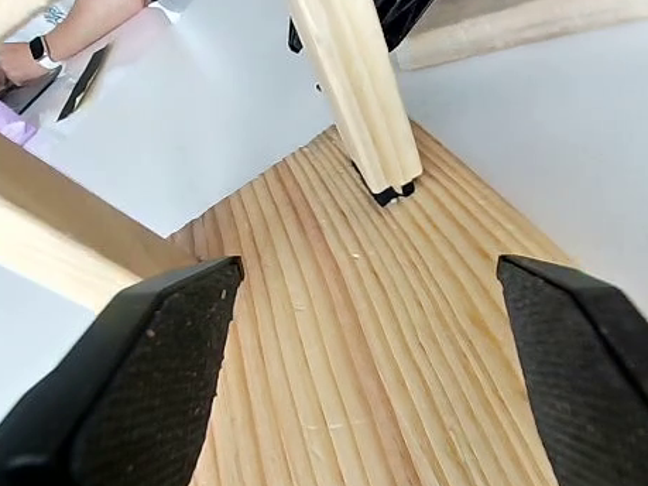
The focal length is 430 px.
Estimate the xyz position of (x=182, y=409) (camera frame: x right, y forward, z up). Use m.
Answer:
(-0.024, 0.075, -0.028)

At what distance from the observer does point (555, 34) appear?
195 mm

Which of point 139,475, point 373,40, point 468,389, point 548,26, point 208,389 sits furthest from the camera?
point 548,26

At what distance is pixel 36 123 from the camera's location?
637 millimetres

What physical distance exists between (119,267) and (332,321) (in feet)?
0.257

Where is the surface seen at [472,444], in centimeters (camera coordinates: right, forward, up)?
(3.9, 11.2, -5.3)

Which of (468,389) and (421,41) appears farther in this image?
(421,41)

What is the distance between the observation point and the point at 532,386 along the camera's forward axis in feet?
0.261

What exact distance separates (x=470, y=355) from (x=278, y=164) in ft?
0.521

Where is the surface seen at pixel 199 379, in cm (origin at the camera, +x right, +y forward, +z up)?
(-2.3, 8.2, -2.5)

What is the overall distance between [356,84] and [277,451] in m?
0.127

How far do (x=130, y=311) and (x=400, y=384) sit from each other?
8.9 cm

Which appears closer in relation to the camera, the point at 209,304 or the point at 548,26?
the point at 209,304

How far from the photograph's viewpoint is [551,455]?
73 millimetres

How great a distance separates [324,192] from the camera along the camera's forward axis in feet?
0.693

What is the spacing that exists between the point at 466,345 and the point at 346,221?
82mm

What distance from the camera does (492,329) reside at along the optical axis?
12.7 cm

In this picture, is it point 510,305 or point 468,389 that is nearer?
point 510,305

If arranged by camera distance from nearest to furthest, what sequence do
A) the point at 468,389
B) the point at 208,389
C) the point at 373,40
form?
1. the point at 208,389
2. the point at 468,389
3. the point at 373,40

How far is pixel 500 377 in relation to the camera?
0.118 m

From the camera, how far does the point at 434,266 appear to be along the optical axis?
0.500ft

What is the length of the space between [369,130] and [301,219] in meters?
0.062

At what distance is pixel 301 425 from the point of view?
0.462 feet
